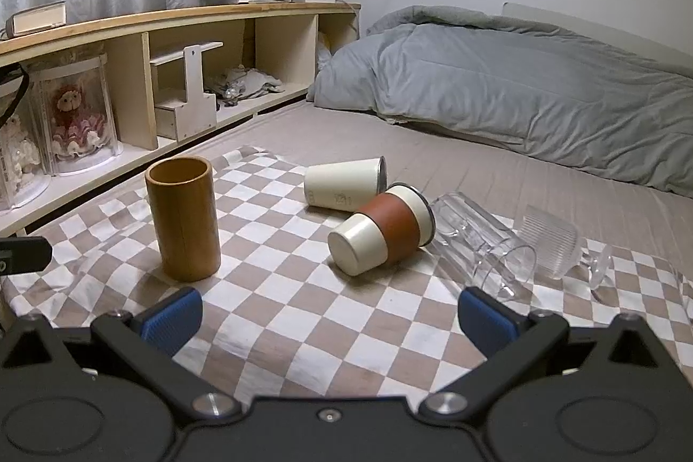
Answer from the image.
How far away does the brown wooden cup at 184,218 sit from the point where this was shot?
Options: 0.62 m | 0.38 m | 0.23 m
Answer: 0.38 m
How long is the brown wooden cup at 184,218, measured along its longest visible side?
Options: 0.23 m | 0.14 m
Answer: 0.14 m
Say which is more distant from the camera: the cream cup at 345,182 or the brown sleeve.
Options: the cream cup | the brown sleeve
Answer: the cream cup
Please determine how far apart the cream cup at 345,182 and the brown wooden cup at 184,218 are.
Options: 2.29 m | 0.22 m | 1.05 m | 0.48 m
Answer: 0.22 m
